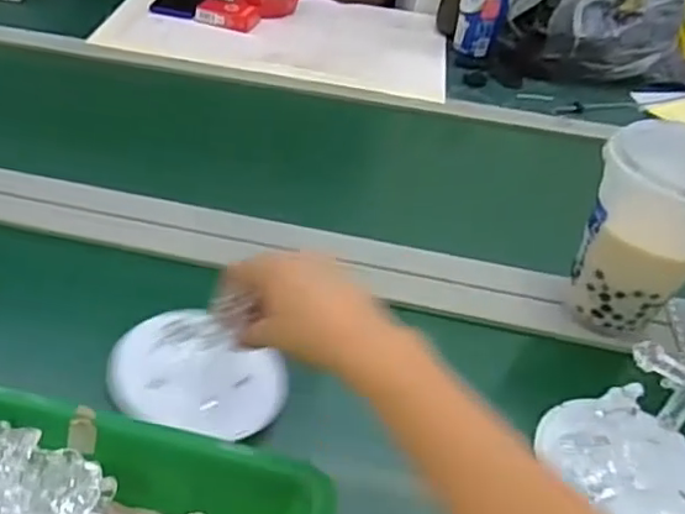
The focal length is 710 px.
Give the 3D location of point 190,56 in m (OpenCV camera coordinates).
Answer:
(-0.220, -0.288, 0.997)

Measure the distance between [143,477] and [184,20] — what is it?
2.676ft

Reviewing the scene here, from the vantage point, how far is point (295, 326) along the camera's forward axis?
16.96 inches

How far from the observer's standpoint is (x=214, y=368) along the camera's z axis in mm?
520

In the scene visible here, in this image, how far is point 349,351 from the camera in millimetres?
398

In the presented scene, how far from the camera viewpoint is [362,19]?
1231 millimetres

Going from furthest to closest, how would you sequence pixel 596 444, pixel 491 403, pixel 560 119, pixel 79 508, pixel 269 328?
pixel 560 119, pixel 491 403, pixel 596 444, pixel 269 328, pixel 79 508

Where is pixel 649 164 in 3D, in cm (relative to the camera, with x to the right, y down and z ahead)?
(24.0, -7.3, 62.6)

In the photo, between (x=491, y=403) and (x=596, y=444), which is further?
(x=491, y=403)

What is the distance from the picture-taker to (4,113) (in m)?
1.404

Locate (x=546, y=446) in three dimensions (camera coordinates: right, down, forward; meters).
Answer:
(0.147, 0.143, 0.565)

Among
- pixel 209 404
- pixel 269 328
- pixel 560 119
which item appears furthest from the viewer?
pixel 560 119

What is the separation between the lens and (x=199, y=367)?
51.9 centimetres

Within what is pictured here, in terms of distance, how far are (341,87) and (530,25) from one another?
0.296 metres

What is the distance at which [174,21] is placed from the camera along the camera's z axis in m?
1.057

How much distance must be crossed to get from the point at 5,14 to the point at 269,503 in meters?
0.956

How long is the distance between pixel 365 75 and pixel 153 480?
70.8 centimetres

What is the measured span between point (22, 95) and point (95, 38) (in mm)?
477

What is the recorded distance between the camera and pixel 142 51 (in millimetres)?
987

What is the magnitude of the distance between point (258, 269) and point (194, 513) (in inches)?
6.18

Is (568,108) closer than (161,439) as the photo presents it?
No

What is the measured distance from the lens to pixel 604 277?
2.115 feet

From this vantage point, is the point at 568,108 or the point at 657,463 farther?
the point at 568,108
